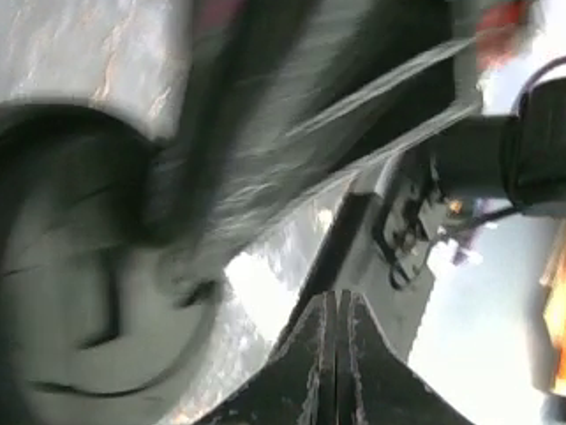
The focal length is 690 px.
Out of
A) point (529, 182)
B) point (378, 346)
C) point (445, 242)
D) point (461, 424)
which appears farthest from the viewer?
point (445, 242)

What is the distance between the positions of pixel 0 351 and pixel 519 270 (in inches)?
25.05

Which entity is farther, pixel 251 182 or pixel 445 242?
pixel 445 242

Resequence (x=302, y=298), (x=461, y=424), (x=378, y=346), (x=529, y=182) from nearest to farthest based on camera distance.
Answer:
(x=461, y=424) → (x=378, y=346) → (x=302, y=298) → (x=529, y=182)

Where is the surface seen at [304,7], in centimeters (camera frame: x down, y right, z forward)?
(-3.7, 0.4, 12.6)

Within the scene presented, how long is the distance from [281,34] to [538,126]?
1.156ft

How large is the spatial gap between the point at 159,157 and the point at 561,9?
0.70m

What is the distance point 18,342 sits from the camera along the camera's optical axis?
137mm

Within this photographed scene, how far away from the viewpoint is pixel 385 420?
8.1 cm

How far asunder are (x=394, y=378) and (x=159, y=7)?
25.6cm

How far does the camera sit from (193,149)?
0.15 metres

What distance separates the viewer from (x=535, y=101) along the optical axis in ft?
1.47

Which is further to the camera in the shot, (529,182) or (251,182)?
(529,182)

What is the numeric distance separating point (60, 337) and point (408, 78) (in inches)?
3.83

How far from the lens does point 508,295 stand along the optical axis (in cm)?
67.4

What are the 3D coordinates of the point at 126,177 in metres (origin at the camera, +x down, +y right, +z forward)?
(-0.008, -0.035, 0.159)

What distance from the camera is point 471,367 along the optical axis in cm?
60.4

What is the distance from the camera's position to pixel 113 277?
15.7cm

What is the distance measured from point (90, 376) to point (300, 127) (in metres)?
0.07

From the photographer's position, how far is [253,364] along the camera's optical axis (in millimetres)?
367

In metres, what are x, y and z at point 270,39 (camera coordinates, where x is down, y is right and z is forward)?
(-0.033, -0.002, 0.133)

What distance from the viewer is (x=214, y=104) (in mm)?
150

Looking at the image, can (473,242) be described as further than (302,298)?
Yes
